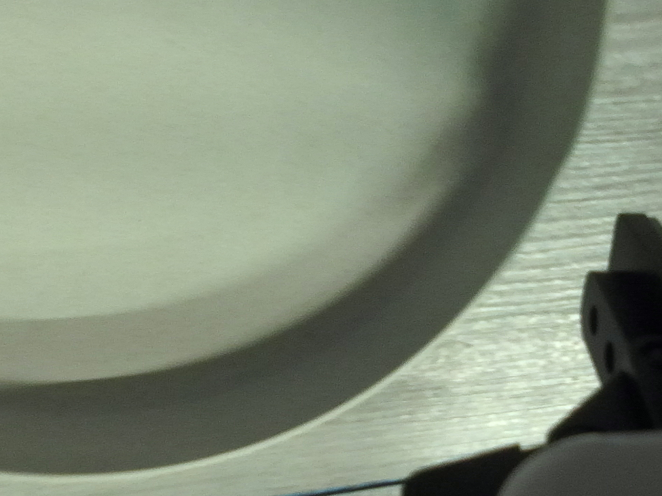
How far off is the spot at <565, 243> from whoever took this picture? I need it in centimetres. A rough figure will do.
22 cm, roughly.
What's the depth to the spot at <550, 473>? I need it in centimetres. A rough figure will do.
Roughly 8 cm from the viewpoint.
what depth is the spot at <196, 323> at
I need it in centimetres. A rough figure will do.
Estimated at 21 cm.
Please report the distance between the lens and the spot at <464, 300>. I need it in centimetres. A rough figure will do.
The camera is 19 cm from the spot at <464, 300>.
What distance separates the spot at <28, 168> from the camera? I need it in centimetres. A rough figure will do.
Its depth is about 19 cm.
